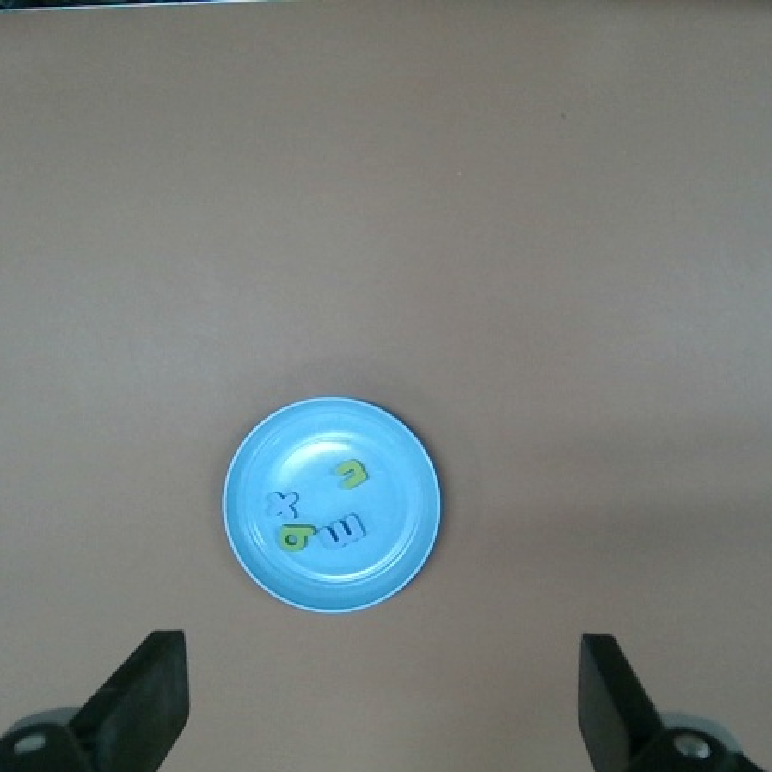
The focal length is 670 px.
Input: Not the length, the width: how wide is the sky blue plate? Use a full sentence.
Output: The width across the sky blue plate works out to 0.201 m.
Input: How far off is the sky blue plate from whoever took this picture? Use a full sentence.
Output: The depth of the sky blue plate is 0.628 m.
